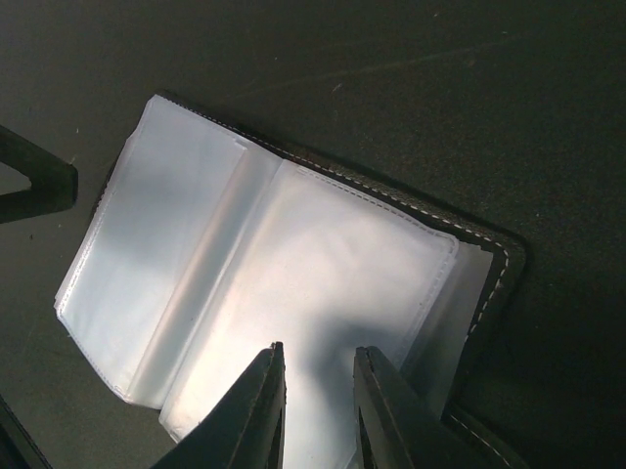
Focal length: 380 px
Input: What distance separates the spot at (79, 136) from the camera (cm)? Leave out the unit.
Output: 19.5
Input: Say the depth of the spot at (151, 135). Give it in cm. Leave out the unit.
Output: 14.0
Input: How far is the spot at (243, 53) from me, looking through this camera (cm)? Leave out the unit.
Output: 14.8
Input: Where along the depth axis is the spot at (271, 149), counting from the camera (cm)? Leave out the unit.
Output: 13.2
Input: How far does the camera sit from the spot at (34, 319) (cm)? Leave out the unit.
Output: 18.7
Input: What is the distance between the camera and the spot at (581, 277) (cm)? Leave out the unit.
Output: 8.5
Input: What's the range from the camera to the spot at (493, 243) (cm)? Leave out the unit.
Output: 9.4
